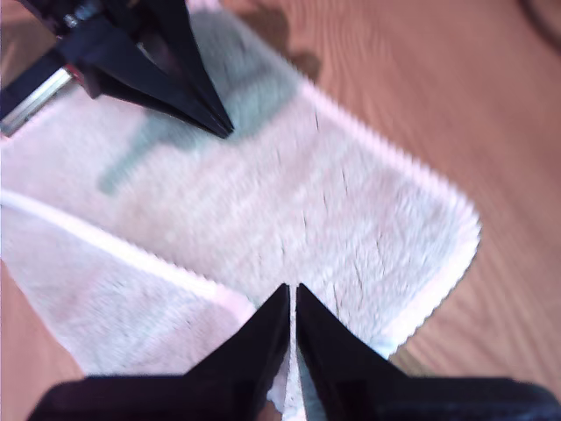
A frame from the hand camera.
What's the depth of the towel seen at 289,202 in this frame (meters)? 0.227 m
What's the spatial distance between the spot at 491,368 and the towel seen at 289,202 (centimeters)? 12.7 cm
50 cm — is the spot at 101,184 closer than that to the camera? Yes
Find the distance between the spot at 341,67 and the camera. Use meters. 0.265 m
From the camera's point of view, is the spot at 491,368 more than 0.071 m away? Yes
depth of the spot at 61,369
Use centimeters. 21.5 cm
